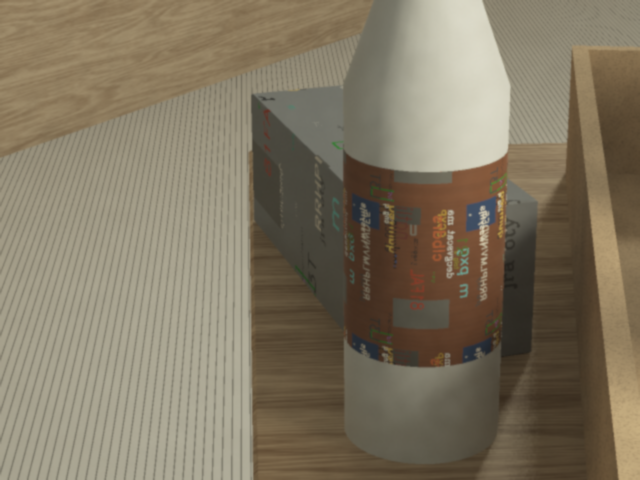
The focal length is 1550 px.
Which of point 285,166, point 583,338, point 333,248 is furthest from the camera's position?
point 285,166

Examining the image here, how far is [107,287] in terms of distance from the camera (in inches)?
113.23

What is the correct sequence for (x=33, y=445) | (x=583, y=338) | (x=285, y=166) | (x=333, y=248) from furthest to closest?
(x=33, y=445) > (x=285, y=166) > (x=333, y=248) > (x=583, y=338)

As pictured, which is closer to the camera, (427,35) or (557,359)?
(427,35)

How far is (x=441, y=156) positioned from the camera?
534 mm

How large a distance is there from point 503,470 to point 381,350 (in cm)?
6.4

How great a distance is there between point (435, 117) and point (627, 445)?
14.5 cm

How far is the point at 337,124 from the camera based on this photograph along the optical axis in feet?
2.440

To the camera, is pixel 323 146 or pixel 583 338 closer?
pixel 583 338

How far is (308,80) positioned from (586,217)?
362.0 cm

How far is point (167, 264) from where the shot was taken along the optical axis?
2980 millimetres

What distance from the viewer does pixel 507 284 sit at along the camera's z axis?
0.651 metres

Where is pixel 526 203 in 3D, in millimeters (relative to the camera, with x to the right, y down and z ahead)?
(86, -15, 640)

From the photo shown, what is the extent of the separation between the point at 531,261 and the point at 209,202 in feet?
8.797

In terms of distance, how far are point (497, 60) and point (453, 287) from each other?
8.2 centimetres

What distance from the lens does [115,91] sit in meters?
3.890

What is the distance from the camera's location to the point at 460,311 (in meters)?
0.557

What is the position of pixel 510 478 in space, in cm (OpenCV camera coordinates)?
(7.0, 8.7, 56.7)

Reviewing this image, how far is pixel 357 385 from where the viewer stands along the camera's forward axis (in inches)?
22.87

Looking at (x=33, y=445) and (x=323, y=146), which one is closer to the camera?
(x=323, y=146)

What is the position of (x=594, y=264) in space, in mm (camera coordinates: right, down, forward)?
(101, 9, 569)

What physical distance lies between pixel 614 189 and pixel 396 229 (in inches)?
13.36

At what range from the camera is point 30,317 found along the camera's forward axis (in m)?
2.750
